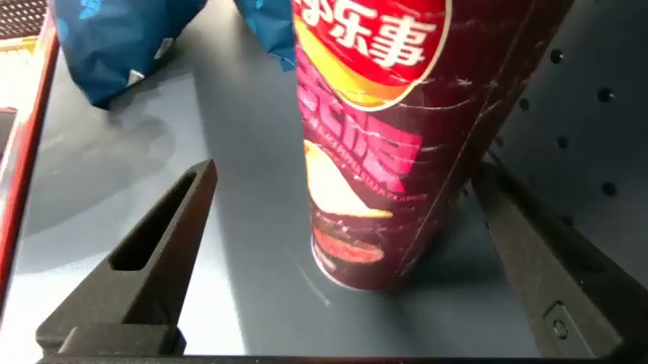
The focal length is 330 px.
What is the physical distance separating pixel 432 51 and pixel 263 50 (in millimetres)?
317

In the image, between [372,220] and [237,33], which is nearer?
[372,220]

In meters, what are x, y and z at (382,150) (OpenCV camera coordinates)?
(0.016, -0.009, 0.089)

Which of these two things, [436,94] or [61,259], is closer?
[436,94]

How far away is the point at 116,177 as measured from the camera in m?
0.253

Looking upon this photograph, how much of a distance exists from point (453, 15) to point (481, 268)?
17.7 centimetres

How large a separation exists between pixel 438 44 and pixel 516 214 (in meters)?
0.057

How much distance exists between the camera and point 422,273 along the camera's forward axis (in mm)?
201

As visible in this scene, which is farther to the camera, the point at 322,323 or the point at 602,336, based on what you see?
the point at 322,323

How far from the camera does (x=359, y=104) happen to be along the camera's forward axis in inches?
3.16

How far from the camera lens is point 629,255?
119 millimetres

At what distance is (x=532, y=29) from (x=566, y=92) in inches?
3.19

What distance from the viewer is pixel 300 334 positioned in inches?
7.18

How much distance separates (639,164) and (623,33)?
0.043 metres

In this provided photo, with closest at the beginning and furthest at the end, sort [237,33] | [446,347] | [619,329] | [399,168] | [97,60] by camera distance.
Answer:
[619,329], [399,168], [446,347], [97,60], [237,33]

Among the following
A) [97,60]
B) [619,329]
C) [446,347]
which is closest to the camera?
[619,329]

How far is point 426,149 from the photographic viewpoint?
8.5 cm

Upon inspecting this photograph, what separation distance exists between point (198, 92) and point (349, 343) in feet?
0.831

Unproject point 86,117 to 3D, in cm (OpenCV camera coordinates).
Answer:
(-20.8, -5.8, 28.8)

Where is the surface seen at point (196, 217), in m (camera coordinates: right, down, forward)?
(-0.039, 0.011, 0.102)

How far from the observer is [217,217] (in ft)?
0.755

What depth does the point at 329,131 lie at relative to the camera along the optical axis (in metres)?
0.095

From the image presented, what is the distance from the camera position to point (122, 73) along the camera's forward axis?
291mm
